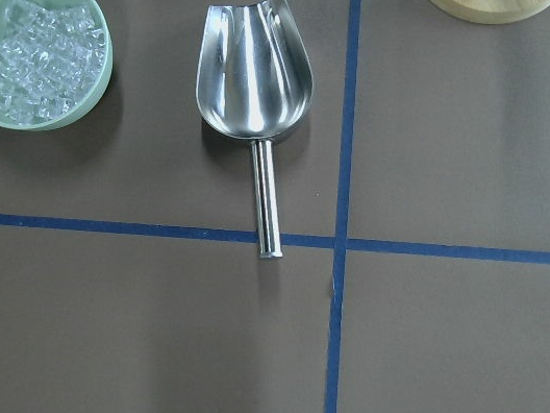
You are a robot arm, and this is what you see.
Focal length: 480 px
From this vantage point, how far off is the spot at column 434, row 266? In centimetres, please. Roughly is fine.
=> 41 centimetres.
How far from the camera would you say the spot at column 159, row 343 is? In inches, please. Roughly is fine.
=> 16 inches.
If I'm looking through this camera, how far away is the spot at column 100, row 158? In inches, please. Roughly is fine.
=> 17 inches.
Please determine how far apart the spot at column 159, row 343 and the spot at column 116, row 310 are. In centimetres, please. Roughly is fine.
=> 5 centimetres.
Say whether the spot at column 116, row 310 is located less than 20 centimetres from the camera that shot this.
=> Nope.
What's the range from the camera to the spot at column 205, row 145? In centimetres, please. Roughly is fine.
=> 43 centimetres.
